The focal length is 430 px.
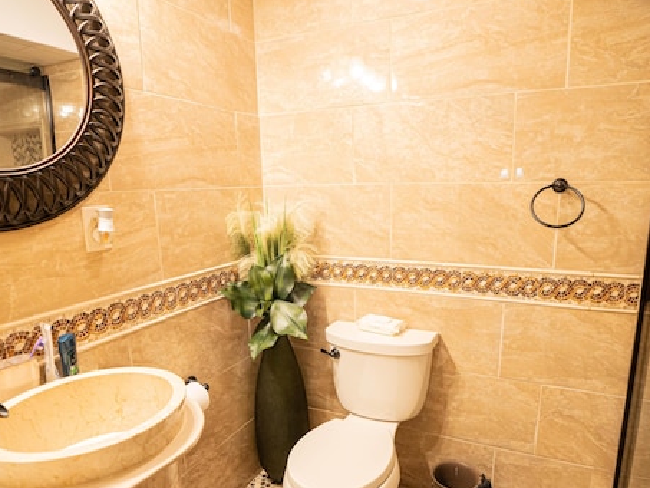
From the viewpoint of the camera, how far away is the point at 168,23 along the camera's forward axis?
156cm

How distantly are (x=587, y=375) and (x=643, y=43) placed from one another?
45.0 inches

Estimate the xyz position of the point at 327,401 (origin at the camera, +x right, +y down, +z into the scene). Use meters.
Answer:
(0.02, 0.77, 2.03)

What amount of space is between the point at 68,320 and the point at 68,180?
40 centimetres

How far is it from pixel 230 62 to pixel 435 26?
33.0 inches

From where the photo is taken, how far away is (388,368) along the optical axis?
163 centimetres

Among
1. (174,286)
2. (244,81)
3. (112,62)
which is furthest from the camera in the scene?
(244,81)

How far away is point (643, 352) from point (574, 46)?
108 centimetres

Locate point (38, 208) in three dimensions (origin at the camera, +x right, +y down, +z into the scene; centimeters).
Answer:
(-76, -9, 119)

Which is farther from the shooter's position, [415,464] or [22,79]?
[415,464]

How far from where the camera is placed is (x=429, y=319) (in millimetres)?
1752

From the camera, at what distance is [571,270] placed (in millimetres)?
1499

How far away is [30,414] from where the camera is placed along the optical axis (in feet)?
3.35

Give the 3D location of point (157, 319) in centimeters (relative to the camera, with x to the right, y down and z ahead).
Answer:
(-59, 27, 155)

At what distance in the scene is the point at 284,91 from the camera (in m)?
1.95

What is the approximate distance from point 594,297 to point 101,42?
1.81 meters

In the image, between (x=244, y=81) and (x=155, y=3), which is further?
(x=244, y=81)

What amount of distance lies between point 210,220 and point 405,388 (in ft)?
3.38

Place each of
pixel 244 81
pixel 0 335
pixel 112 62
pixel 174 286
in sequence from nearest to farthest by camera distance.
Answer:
pixel 0 335 < pixel 112 62 < pixel 174 286 < pixel 244 81

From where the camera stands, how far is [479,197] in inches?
63.5

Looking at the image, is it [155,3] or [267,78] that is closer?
[155,3]

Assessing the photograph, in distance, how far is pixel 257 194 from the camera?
2.03m

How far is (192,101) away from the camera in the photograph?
1.67 meters
